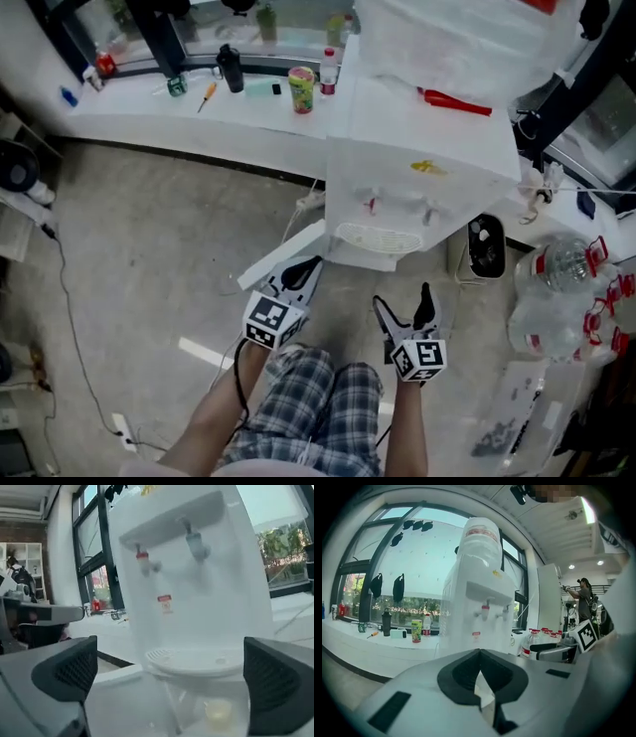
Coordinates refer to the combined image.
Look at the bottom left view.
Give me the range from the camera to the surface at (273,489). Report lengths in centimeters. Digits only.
37.5
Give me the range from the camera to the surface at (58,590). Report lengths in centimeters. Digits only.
198.6
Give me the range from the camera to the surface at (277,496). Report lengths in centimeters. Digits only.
38.7
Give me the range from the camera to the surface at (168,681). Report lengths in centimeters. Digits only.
39.4
